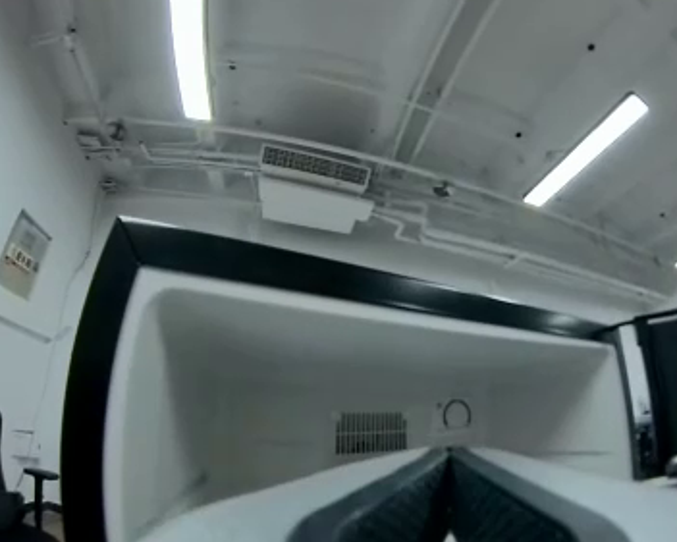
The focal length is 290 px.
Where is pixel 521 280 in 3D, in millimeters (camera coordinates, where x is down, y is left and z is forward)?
(75, -2218, 3089)

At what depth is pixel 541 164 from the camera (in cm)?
251.5

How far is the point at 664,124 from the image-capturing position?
1.54 metres

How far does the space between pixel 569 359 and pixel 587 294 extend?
4.43 m

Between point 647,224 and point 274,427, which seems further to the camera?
point 647,224

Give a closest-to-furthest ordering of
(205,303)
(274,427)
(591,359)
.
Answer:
1. (205,303)
2. (591,359)
3. (274,427)

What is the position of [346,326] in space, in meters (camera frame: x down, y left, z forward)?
(0.030, -0.003, 0.156)

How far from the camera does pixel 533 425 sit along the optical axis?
266 millimetres

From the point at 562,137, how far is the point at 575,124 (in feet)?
0.64

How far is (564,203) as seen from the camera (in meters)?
2.84

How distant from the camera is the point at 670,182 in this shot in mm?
1970

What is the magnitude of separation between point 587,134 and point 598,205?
1.91 metres

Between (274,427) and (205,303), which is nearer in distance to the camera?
(205,303)

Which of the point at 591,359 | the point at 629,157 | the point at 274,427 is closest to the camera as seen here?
the point at 591,359

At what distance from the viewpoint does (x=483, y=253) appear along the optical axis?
279.0 centimetres

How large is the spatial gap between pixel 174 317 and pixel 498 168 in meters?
3.29

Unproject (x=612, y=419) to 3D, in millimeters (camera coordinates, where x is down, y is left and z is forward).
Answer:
(143, -258, 176)

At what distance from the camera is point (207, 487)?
236mm

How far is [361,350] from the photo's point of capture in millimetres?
197

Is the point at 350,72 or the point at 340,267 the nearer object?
the point at 340,267

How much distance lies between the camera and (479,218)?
9.718ft

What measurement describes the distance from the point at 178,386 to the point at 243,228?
2.93 meters

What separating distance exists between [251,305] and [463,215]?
3190 millimetres
